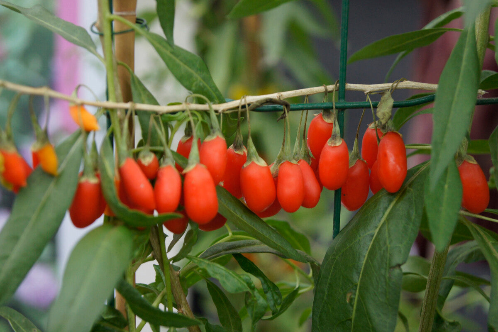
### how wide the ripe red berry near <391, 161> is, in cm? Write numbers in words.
One centimetre.

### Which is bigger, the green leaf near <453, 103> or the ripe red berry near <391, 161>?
The green leaf.

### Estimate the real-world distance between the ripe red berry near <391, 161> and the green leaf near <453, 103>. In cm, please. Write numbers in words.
Three centimetres.

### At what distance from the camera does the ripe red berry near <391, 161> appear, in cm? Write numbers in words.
Nineteen centimetres.

